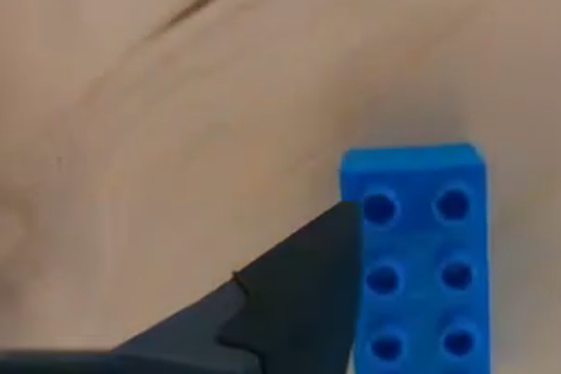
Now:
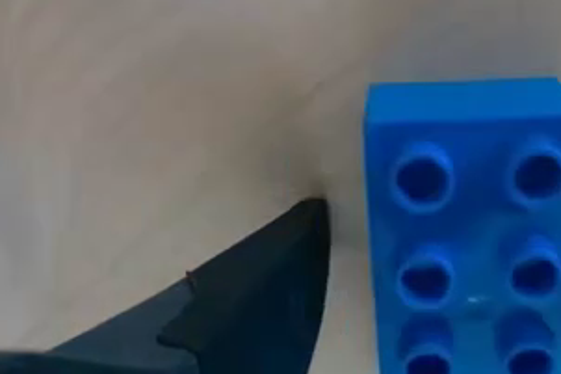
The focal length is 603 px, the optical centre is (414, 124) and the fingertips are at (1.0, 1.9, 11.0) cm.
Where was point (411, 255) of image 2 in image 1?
[374, 262]
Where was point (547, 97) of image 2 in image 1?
[454, 152]
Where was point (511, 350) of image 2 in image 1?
[445, 331]
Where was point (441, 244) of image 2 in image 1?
[392, 254]
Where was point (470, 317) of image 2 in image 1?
[415, 306]
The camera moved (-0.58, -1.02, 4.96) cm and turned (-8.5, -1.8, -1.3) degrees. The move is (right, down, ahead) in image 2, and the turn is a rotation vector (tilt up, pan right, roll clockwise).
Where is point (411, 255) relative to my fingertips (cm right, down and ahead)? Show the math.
In image 1: (374, 262)
Lens distortion: small
Without the rotation = (374, 262) rotated by (8.5, 1.8, 1.3) degrees = (392, 169)
Disparity in y = 169 - 255 = -86 px
Pixels from centre = 169 - 124 = 45 px
Depth = (focal length * move down - pixels from centre * move ahead) / disparity = (603 * (-1.02) - 45 * 4.96) / (-86) = (-615.06 - 223.2) / (-86) = -838.26 / (-86) = 9.7 cm
Right of the camera = (x - centre x) * depth / focal length = (411 - 414) * 9.7 / 603 = 0.0 cm
Down from the camera = (y - centre y) * depth / focal length = (255 - 124) * 9.7 / 603 = 2.1 cm
From the fingertips = (right, down, depth) - fingertips = (0.0, 2.1, 9.7) - (1.0, 1.9, 11.0) = (-1.0, 0.2, -1.3) cm
If I closed now, would that point be between the fingertips? yes
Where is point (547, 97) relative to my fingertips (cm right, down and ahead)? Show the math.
In image 1: (454, 152)
Lens distortion: small
Without the rotation = (454, 152) rotated by (8.5, 1.8, 1.3) degrees = (474, 63)
Disparity in x = 474 - 547 = -73 px
Pixels from centre = 474 - 414 = 60 px
Depth = (focal length * move right - pixels from centre * move ahead) / disparity = (603 * (-0.58) - 60 * 4.96) / (-73) = (-349.74 - 297.6) / (-73) = -647.34 / (-73) = 8.9 cm
Right of the camera = (x - centre x) * depth / focal length = (547 - 414) * 8.9 / 603 = 2.0 cm
Down from the camera = (y - centre y) * depth / focal length = (97 - 124) * 8.9 / 603 = -0.4 cm
From the fingertips = (right, down, depth) - fingertips = (2.0, -0.4, 8.9) - (1.0, 1.9, 11.0) = (1.0, -2.3, -2.1) cm
If I closed now, would that point be between the fingertips? no
